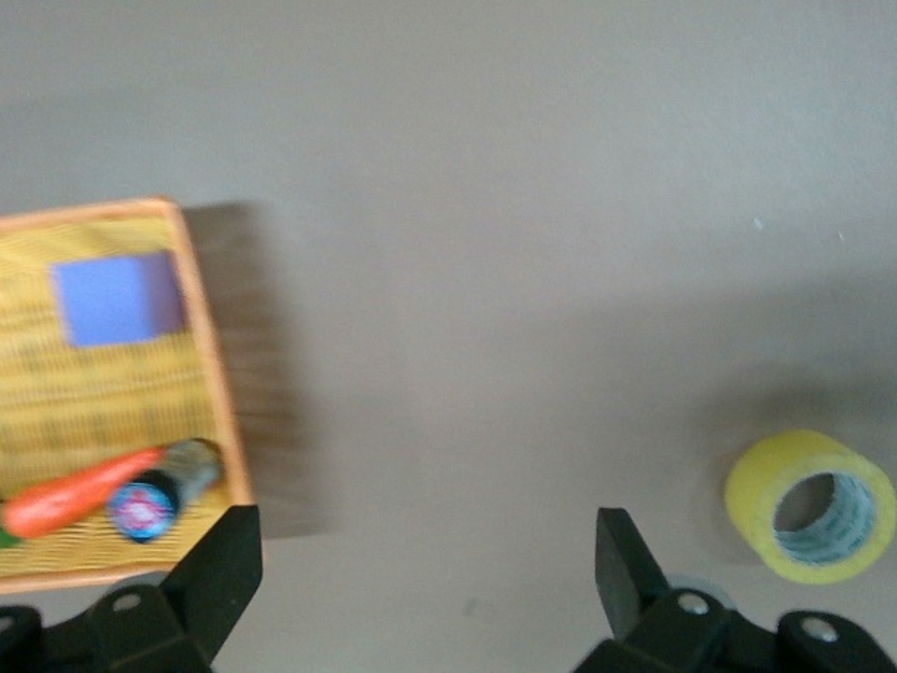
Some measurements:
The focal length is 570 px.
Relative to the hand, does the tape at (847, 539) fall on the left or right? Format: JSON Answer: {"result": "right"}
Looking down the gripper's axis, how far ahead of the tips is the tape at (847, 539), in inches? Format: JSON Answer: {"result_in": 10.9}
